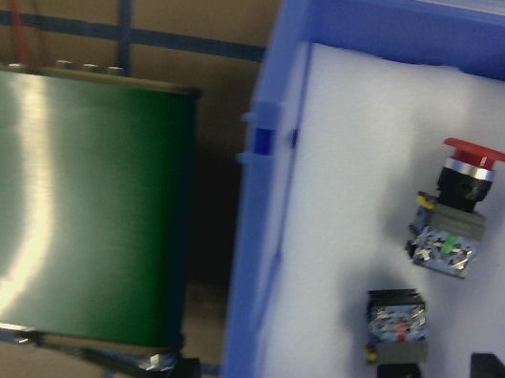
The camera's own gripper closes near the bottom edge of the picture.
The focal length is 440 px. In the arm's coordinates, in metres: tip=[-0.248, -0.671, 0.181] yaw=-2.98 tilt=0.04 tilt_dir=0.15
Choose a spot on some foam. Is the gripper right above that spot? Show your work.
Foam: at (379, 116)
Spot straight below the gripper: (325, 259)
Gap right in the picture ≈ 0.038 m
Gap up in the picture ≈ 0.100 m
Picture right, in the arm's axes = (cos(yaw), sin(yaw)) = (cos(-2.98), sin(-2.98)) = (-0.987, -0.161)
Picture up, in the arm's axes = (-sin(yaw), cos(yaw)) = (0.161, -0.987)
Move = gap right · picture right + gap up · picture up = 0.038 · (-0.987, -0.161) + 0.100 · (0.161, -0.987) = (-0.021, -0.105) m
Target = tip + move = (-0.248, -0.671) + (-0.021, -0.105) = (-0.269, -0.776) m
Distance to move = √((-0.021)² + (-0.105)²) = 0.107 m
Lined up (within 0.02 m)? 0.107 ≥ 0.02, so no
